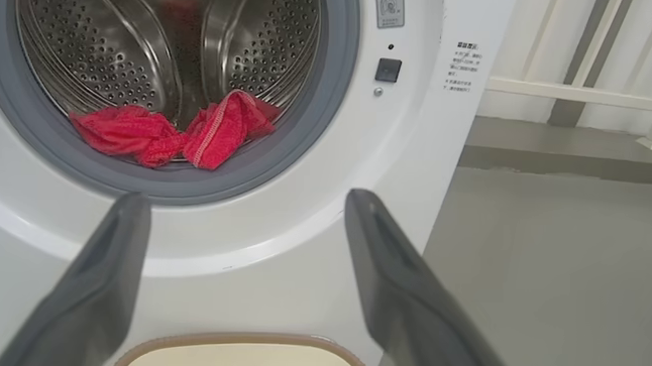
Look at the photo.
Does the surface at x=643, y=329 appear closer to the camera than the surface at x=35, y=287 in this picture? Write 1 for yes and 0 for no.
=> 0
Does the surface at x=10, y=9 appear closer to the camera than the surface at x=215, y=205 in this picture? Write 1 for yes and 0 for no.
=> 1
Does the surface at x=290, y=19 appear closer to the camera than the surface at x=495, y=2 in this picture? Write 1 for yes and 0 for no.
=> 0
